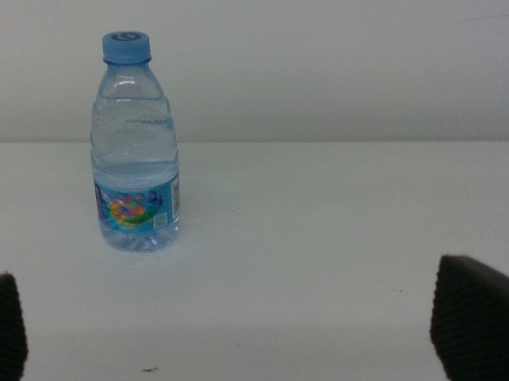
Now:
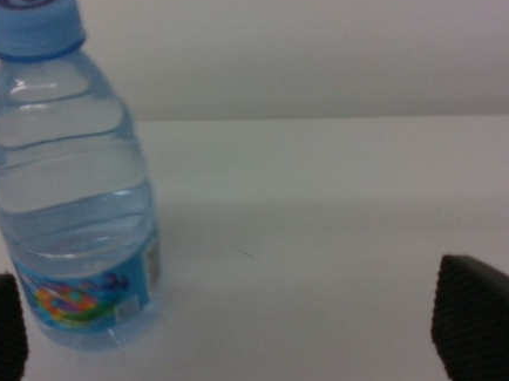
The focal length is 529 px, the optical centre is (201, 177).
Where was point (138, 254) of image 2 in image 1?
[169, 184]
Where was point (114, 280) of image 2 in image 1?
[155, 197]
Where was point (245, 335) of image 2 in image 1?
[232, 254]
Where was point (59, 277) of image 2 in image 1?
[125, 190]
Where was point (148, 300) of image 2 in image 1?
[172, 220]
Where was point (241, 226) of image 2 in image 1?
[231, 201]
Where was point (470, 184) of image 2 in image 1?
[390, 181]
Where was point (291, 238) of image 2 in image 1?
[264, 207]
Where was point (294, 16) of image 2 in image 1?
[271, 74]
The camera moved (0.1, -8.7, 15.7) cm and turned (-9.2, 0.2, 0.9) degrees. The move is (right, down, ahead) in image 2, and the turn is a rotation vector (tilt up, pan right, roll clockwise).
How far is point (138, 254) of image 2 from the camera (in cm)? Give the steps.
Match in image 1: (169, 184)
Lens distortion: small
Corrected for the turn = (169, 184) rotated by (9.2, -0.2, -0.9) degrees = (166, 99)
Disparity in y = 99 - 254 = -155 px
Pixels from centre = 99 - 177 = -78 px
Depth = (focal length * move down - pixels from centre * move ahead) / disparity = (529 * (-8.7) - (-78) * 15.7) / (-155) = (-4602.3 - (-1224.6)) / (-155) = -3377.7 / (-155) = 21.8 cm
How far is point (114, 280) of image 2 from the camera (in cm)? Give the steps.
Match in image 1: (155, 197)
Lens distortion: small
Corrected for the turn = (155, 197) rotated by (9.2, -0.2, -0.9) degrees = (152, 112)
Disparity in y = 112 - 280 = -168 px
Pixels from centre = 112 - 177 = -65 px
Depth = (focal length * move down - pixels from centre * move ahead) / disparity = (529 * (-8.7) - (-65) * 15.7) / (-168) = (-4602.3 - (-1020.5)) / (-168) = -3581.8 / (-168) = 21.3 cm
